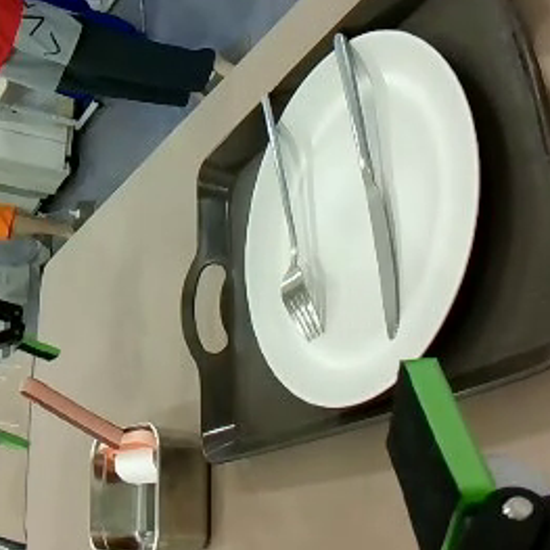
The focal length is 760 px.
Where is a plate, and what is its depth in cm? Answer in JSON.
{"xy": [419, 122], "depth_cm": 46.7}
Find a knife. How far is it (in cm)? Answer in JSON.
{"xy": [383, 233], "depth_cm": 47.5}
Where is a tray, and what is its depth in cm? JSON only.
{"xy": [513, 321], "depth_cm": 37.8}
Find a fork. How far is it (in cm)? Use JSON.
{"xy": [293, 289], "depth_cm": 54.5}
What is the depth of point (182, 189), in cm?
83.8
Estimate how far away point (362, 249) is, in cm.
49.8
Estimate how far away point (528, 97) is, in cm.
40.1
